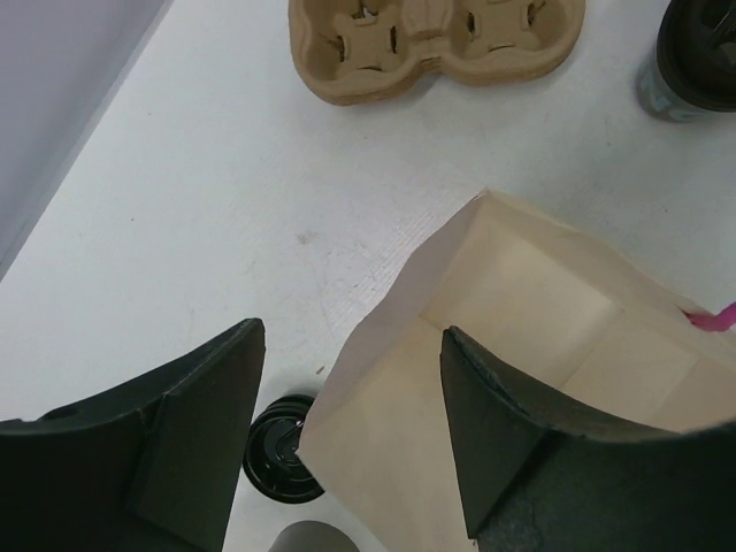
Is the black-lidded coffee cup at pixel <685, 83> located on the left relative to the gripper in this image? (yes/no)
no
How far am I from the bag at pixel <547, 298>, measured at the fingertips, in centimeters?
approximately 28.6 centimeters
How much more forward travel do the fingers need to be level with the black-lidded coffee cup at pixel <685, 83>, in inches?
approximately 7.1 inches
